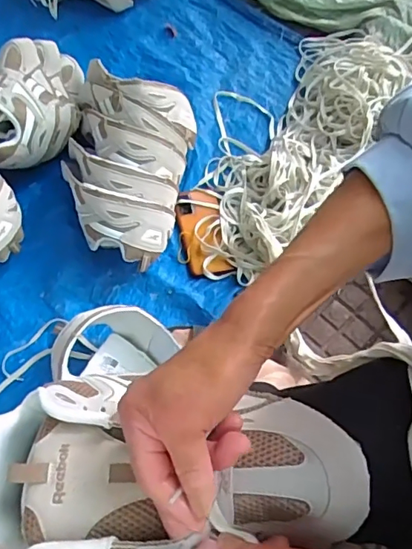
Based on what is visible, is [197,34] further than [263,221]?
Yes

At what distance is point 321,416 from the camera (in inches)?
13.39

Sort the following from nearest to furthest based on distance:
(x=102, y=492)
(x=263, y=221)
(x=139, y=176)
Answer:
(x=102, y=492)
(x=139, y=176)
(x=263, y=221)

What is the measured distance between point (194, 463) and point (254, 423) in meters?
0.077

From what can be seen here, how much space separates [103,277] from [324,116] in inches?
19.13

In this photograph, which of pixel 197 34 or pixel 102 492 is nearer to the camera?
pixel 102 492

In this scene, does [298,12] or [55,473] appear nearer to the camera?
[55,473]

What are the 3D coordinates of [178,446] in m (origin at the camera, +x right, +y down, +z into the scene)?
(-0.015, 0.090, 0.266)

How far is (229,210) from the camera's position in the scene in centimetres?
84.8

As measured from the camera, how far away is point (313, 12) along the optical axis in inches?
41.77

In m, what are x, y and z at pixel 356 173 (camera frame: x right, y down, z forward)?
(0.091, -0.062, 0.312)

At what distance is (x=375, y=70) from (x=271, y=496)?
2.623ft

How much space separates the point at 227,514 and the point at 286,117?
2.590 feet

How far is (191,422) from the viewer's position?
264 mm

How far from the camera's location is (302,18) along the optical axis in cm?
105.8

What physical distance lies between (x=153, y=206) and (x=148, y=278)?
0.409 feet

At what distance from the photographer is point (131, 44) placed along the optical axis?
101.7 centimetres

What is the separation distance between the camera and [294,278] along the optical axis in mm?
289

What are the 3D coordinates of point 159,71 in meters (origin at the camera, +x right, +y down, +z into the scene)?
(-0.095, -0.412, 1.002)

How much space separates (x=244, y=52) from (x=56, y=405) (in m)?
0.909

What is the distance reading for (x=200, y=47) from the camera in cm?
103.9

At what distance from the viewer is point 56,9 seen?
1032 millimetres

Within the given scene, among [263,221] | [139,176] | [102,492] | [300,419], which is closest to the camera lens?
[102,492]
